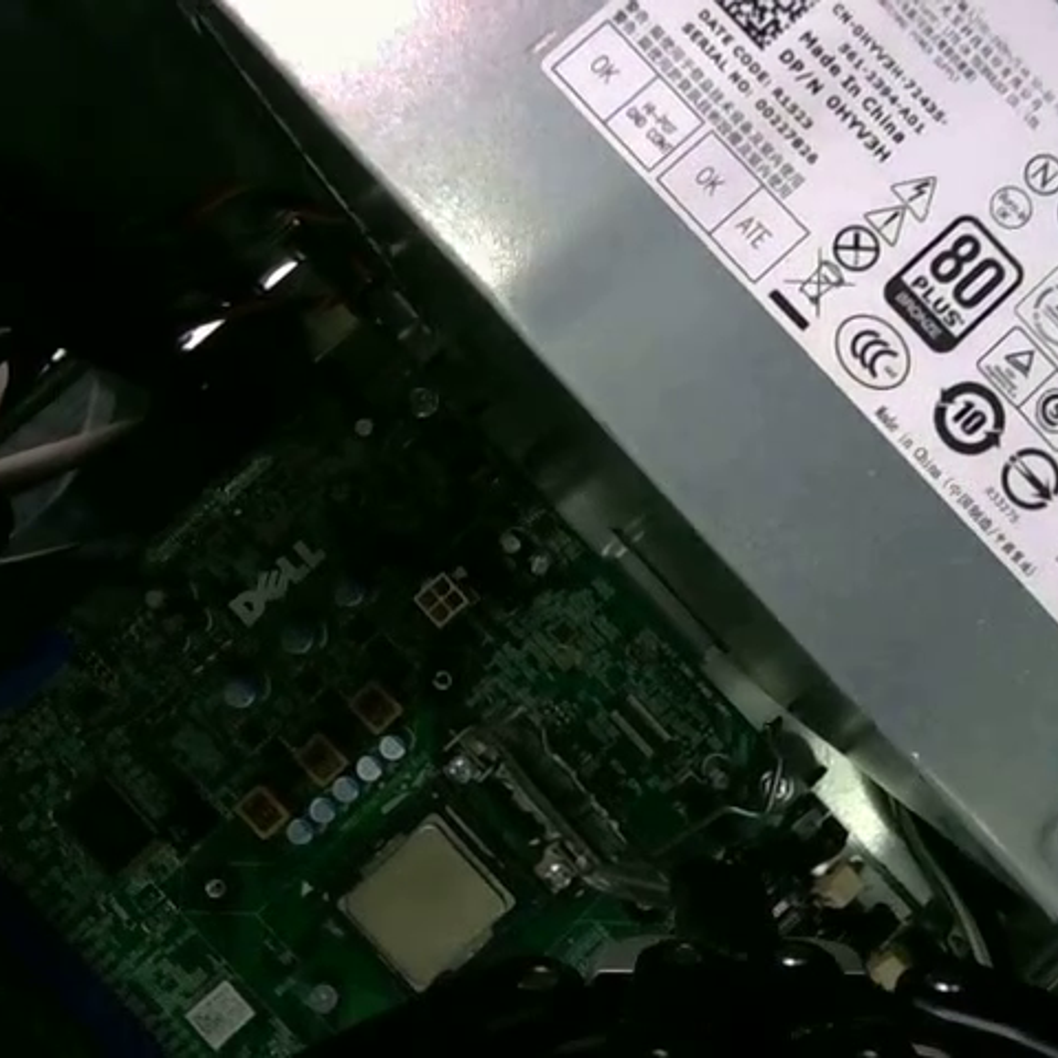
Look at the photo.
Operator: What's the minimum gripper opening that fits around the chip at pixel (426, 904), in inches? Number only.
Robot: 1.3
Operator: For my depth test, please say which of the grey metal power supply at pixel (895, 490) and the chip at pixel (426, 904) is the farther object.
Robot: chip
